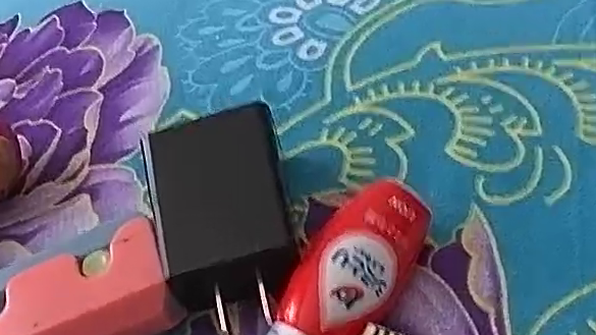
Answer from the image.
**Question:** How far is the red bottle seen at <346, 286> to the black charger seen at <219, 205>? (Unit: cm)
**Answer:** 4

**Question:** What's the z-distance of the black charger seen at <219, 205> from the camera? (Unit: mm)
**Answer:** 172

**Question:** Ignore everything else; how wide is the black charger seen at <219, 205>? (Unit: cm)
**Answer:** 4

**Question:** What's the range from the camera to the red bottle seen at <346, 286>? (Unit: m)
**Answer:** 0.16

